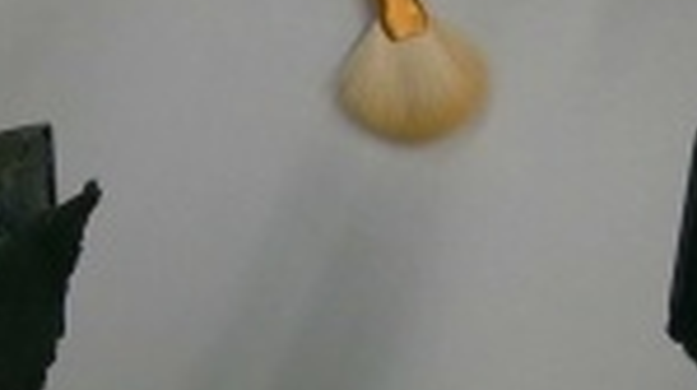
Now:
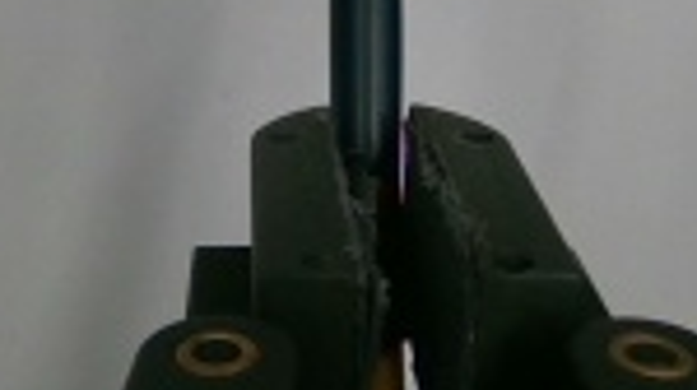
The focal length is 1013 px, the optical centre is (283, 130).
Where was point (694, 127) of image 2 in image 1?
out of view
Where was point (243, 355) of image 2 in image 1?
on the gripper
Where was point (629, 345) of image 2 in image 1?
on the gripper
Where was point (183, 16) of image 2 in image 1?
out of view
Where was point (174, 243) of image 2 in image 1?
out of view
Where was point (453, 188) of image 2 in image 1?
on the gripper
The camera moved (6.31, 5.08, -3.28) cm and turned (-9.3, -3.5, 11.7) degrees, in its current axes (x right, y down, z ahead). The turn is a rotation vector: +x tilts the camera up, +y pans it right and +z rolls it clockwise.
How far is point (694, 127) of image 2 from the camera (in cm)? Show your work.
Match in image 1: out of view, so can't triangulate
Estimated depth ≈ 20.0 cm
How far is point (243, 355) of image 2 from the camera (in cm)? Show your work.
Match in image 1: it moves with the camera, so can't triangulate
Estimated depth ≈ 7.1 cm
